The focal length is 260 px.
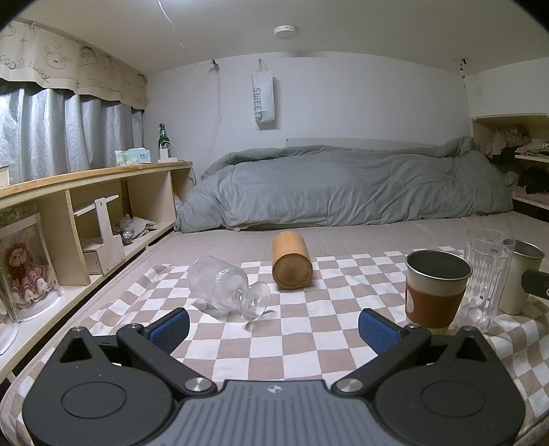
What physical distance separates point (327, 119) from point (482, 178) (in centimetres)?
99.6

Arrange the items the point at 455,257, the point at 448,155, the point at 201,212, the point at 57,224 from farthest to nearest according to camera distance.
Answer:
the point at 448,155
the point at 201,212
the point at 57,224
the point at 455,257

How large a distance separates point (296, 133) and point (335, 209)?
584 millimetres

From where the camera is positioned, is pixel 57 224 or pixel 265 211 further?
pixel 265 211

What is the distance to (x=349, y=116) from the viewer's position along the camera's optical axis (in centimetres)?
132.7

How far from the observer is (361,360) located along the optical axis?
262mm

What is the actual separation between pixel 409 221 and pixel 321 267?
79.3cm

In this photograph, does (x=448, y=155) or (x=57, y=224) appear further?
(x=448, y=155)

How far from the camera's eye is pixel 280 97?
1.294 m

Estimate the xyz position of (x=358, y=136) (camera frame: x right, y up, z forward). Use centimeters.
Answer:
(50.3, 67.5, 136.8)

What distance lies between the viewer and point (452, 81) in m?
1.185

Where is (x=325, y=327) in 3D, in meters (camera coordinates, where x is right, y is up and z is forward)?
(0.069, -0.105, 0.331)

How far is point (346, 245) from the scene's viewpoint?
0.862 meters

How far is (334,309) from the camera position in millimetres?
368

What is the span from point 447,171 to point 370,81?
2.336ft

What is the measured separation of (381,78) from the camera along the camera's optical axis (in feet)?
4.037

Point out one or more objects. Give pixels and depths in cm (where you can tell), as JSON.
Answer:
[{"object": "checkered cloth", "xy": [309, 329], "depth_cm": 32.7}, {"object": "clear ribbed stemmed glass", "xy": [223, 288]}, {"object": "wooden cup", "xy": [291, 265], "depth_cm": 42.7}, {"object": "grey duvet", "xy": [343, 185], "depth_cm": 110.6}]

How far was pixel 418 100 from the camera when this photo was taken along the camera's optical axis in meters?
1.264
